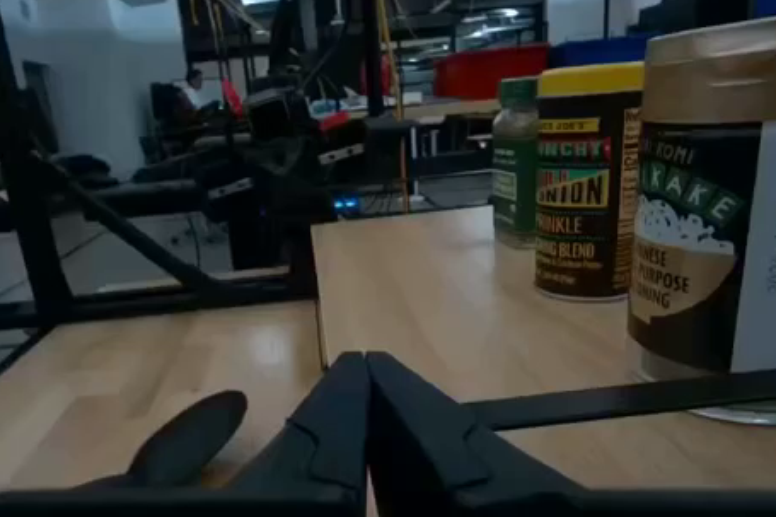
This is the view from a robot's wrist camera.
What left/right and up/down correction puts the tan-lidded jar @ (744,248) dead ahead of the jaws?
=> right: 12.2 cm; up: 0.6 cm
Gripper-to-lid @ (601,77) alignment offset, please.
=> right: 11.4 cm; up: 5.5 cm
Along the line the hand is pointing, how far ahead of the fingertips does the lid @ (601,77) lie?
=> 16.3 cm
